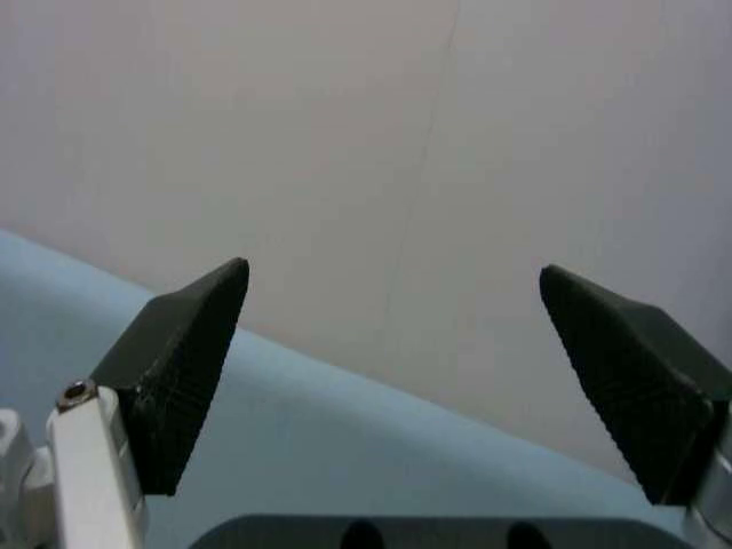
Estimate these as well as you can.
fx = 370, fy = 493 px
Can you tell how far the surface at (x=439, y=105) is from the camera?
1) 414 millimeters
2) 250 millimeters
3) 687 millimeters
3
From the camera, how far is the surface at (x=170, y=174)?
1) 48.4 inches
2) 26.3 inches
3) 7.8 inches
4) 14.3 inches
2
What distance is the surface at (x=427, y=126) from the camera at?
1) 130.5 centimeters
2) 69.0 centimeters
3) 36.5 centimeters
2
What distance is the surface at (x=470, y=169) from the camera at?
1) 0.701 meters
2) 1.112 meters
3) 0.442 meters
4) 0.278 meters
1
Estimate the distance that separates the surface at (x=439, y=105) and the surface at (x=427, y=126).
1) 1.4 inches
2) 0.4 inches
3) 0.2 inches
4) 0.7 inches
1
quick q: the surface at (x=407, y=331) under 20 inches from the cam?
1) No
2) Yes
1
